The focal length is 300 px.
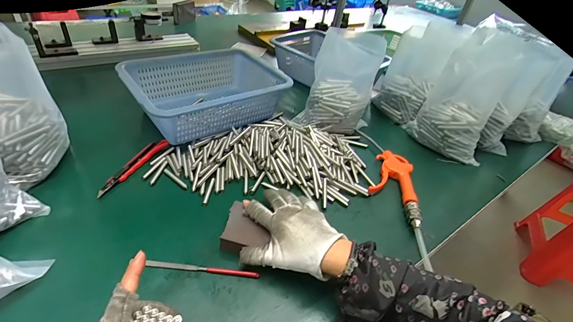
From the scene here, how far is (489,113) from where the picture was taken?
26.25 inches

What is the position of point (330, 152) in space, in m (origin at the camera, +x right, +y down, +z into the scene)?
(0.086, -0.016, 0.579)

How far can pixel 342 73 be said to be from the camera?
0.70 metres

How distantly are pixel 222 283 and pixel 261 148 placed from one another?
26.1cm

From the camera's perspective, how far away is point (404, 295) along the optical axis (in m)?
0.32

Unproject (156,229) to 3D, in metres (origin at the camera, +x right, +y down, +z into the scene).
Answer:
(-0.186, 0.098, 0.428)

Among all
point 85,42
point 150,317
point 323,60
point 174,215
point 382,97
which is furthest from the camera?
point 85,42

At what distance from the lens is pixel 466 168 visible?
66.6 cm

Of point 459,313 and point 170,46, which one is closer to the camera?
point 459,313

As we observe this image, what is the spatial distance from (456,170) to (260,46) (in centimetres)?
79.3

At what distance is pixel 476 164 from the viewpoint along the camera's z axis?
670 millimetres

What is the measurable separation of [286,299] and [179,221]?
0.629 ft

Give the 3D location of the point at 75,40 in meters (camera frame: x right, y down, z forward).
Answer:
(-0.590, -0.337, 0.834)

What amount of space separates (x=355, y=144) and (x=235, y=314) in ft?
1.40

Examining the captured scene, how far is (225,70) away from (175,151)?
305 millimetres

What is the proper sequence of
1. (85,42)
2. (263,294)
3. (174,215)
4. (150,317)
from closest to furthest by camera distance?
1. (150,317)
2. (263,294)
3. (174,215)
4. (85,42)

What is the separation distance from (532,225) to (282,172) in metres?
1.94

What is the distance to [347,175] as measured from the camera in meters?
0.54

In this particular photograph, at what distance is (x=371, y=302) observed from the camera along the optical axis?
0.31m

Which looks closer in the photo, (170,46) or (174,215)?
(174,215)

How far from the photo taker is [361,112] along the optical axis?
65.6cm

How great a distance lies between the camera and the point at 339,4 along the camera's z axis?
1.14m

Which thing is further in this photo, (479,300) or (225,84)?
(225,84)
